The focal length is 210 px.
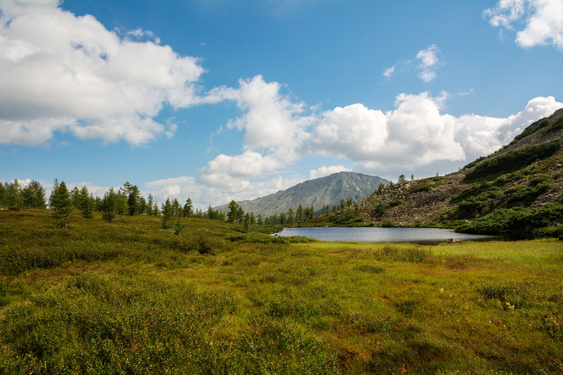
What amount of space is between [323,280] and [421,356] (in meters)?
8.50

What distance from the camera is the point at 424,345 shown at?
22.8 ft

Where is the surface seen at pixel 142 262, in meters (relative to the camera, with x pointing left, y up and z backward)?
(13.01, -7.04, -20.03)

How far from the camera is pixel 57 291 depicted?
37.1 feet

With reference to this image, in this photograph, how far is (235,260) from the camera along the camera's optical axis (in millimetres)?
23109

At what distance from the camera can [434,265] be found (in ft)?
61.5

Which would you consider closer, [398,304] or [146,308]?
[146,308]

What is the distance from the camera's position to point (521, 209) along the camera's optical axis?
164 feet

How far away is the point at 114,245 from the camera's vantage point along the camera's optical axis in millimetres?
22609

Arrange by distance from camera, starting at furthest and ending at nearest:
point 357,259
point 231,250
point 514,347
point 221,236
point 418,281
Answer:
1. point 221,236
2. point 231,250
3. point 357,259
4. point 418,281
5. point 514,347

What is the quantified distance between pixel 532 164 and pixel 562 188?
154 ft

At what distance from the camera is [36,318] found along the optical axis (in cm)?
768

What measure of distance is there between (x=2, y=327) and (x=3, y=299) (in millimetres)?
4663

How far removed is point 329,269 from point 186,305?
38.2ft

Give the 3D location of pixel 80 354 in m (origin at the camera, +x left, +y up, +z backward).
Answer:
(5.38, -4.48, -5.73)

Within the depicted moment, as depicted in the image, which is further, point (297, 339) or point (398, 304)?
point (398, 304)

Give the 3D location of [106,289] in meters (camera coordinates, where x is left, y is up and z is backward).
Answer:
(9.10, -5.30, -11.12)

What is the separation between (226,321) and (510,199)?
84.0 meters

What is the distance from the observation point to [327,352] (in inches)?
264

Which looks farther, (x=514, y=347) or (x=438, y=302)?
(x=438, y=302)

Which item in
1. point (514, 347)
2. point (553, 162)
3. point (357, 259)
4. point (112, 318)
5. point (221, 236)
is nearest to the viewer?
point (514, 347)

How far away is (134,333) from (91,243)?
70.2ft

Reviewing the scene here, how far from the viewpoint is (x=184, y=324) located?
7.02 meters
